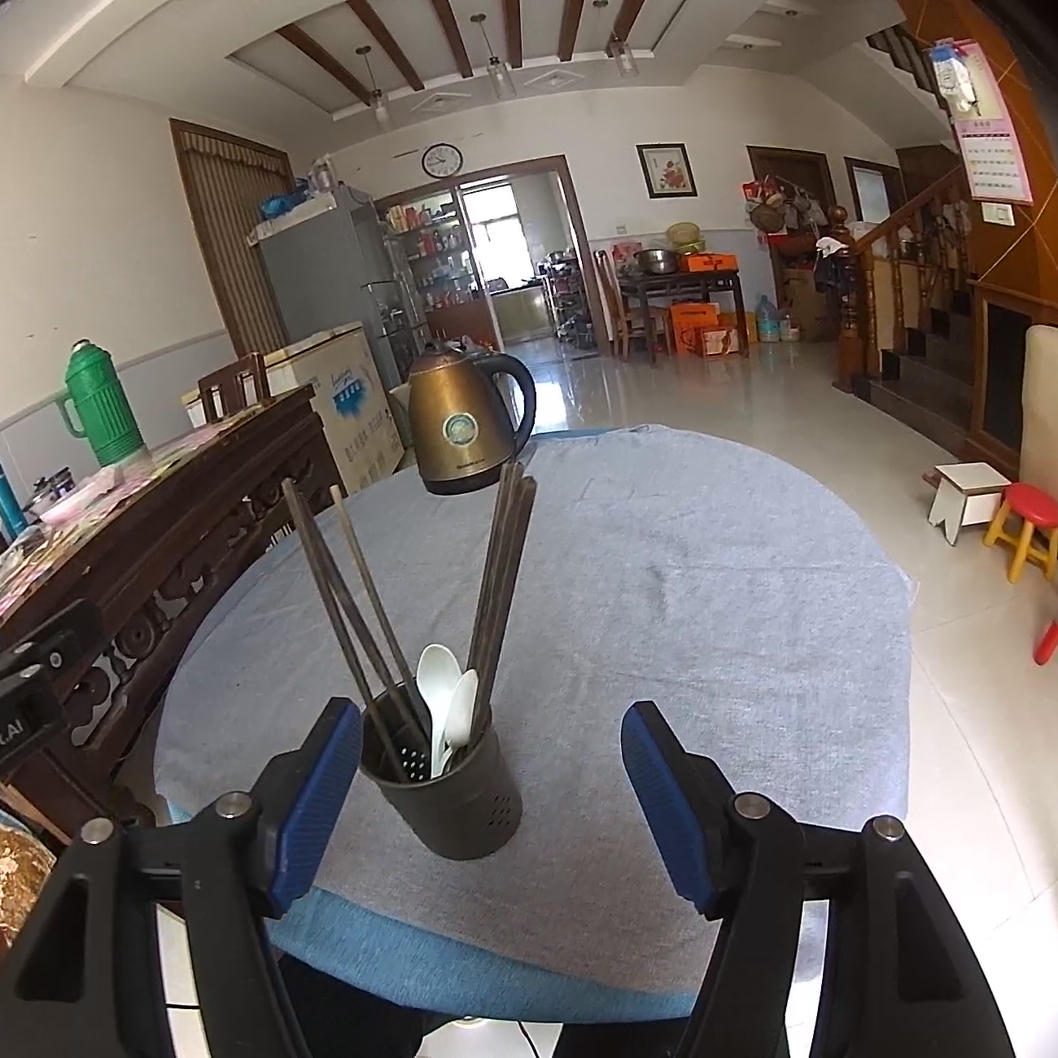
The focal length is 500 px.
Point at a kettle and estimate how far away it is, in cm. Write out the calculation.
Location: (462, 431)
Opposite edges: (472, 357), (472, 491)
Apparent size = 491 - 357 = 134 px
True size ≈ 21.0 cm
Distance = focal length · true size / apparent size = 500 · 21.0 / 134 = 78.4 cm
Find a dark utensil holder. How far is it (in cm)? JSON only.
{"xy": [462, 813], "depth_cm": 25.6}
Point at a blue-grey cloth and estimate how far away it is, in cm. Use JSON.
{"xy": [692, 574], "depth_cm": 46.8}
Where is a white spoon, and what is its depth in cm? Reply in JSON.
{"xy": [439, 670], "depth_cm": 27.0}
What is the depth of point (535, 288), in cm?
440.2
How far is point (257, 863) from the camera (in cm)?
6.9
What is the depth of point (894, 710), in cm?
27.0
